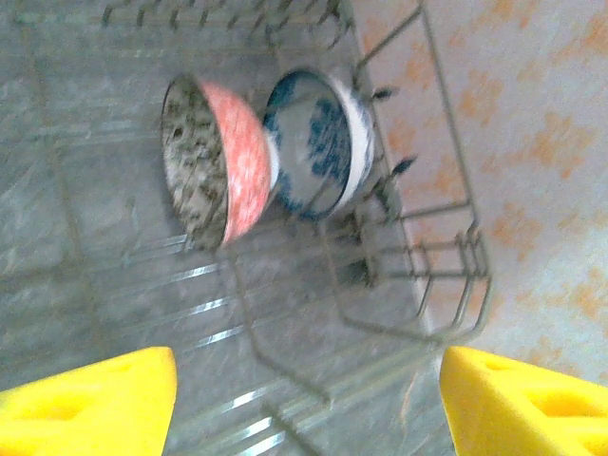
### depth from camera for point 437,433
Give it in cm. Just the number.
41.9

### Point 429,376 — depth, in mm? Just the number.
425

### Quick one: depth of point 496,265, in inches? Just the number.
15.9

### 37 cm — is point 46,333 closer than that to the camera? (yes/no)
Yes

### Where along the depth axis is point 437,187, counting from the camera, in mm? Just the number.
454

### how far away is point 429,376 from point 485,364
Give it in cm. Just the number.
38.9

